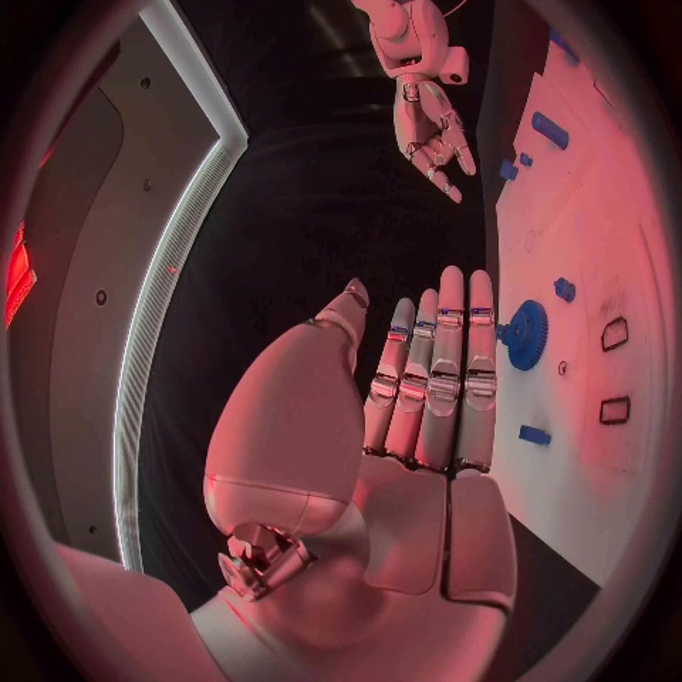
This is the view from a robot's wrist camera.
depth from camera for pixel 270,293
It's 719 mm away.

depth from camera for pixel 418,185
It's 639 mm away.

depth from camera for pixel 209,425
It's 692 mm away.

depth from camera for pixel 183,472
It's 683 mm away.

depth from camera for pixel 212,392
It's 717 mm away.

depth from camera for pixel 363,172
It's 718 mm away.

